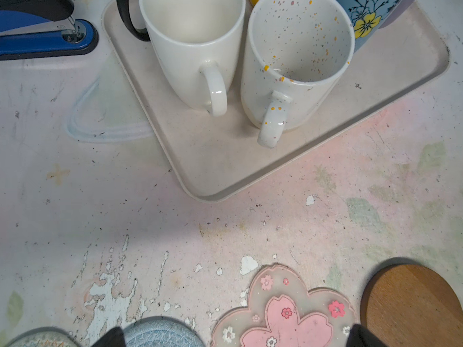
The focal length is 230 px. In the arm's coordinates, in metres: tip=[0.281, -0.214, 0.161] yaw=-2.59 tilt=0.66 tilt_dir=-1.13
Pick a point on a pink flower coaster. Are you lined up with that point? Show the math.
Pink flower coaster: at (284, 333)
Where the gripper would land, going straight down: (220, 280)
Offset right in the picture ≈ 0.069 m
Offset up in the picture ≈ -0.051 m
Picture right, in the arm's axes = (cos(yaw), sin(yaw)) = (cos(-2.59), sin(-2.59)) = (-0.852, -0.524)
Picture up, in the arm's axes = (-sin(yaw), cos(yaw)) = (0.524, -0.852)
Move = offset right * picture right + offset up * picture up = 0.069 * (-0.852, -0.524) + (-0.051) * (0.524, -0.852) = (-0.086, 0.007) m
Target = tip + move = (0.281, -0.214) + (-0.086, 0.007) = (0.195, -0.207) m
Distance to move = sqrt((-0.086)^2 + 0.007^2) = 0.086 m
Lined up (within 0.02 m)? 0.086 >= 0.02, so no
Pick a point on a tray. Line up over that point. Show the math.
Tray: at (235, 165)
Where the gripper would land, going straight down: (220, 280)
Offset right in the picture ≈ 0.015 m
Offset up in the picture ≈ 0.120 m
Picture right, in the arm's axes = (cos(yaw), sin(yaw)) = (cos(-2.59), sin(-2.59)) = (-0.852, -0.524)
Picture up, in the arm's axes = (-sin(yaw), cos(yaw)) = (0.524, -0.852)
Move = offset right * picture right + offset up * picture up = 0.015 * (-0.852, -0.524) + 0.120 * (0.524, -0.852) = (0.050, -0.110) m
Target = tip + move = (0.281, -0.214) + (0.050, -0.110) = (0.331, -0.324) m
Distance to move = sqrt(0.050^2 + (-0.110)^2) = 0.121 m
Already lined up (within 0.02 m)? 0.121 >= 0.02, so no
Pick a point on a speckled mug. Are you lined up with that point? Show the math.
Speckled mug: at (298, 53)
Where the gripper would land, going straight down: (220, 280)
Offset right in the picture ≈ 0.076 m
Offset up in the picture ≈ 0.217 m
Picture right, in the arm's axes = (cos(yaw), sin(yaw)) = (cos(-2.59), sin(-2.59)) = (-0.852, -0.524)
Picture up, in the arm's axes = (-sin(yaw), cos(yaw)) = (0.524, -0.852)
Move = offset right * picture right + offset up * picture up = 0.076 * (-0.852, -0.524) + 0.217 * (0.524, -0.852) = (0.049, -0.225) m
Target = tip + move = (0.281, -0.214) + (0.049, -0.225) = (0.330, -0.439) m
Distance to move = sqrt(0.049^2 + (-0.225)^2) = 0.230 m
Lined up (within 0.02 m)? 0.230 >= 0.02, so no
